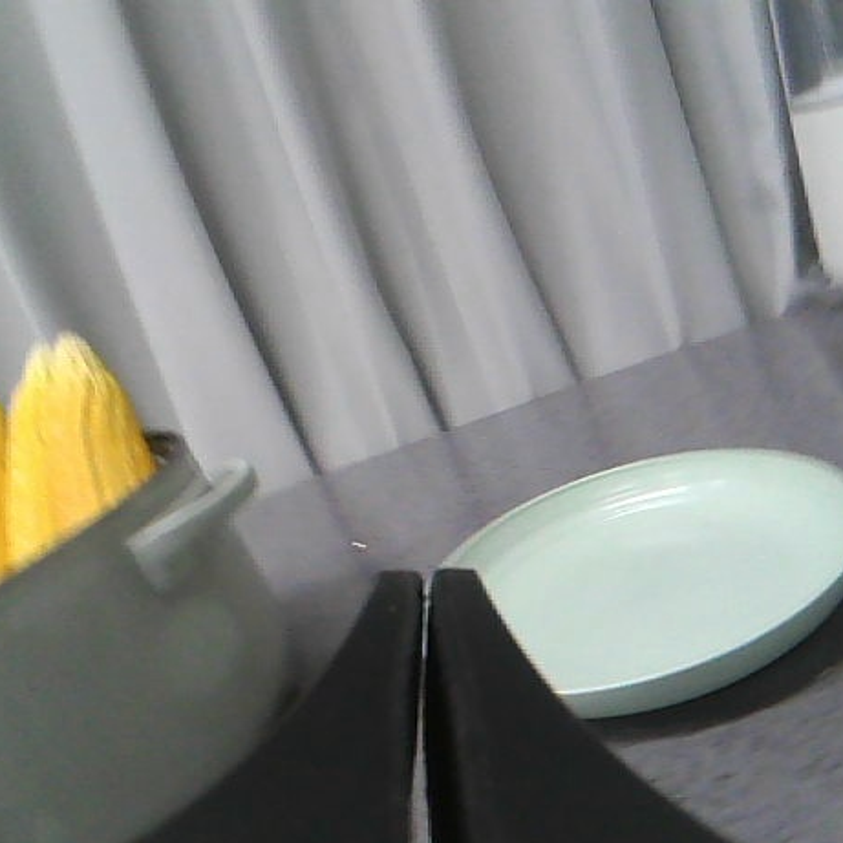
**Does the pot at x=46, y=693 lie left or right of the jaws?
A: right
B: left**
B

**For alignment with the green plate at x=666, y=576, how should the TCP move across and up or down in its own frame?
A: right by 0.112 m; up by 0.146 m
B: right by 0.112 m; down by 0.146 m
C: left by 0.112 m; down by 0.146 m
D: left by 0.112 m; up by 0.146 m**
B

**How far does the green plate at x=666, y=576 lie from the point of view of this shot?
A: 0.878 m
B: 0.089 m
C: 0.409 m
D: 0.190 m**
C

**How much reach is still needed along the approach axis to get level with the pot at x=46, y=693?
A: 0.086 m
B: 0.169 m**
B

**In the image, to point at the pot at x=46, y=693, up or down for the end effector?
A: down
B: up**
A

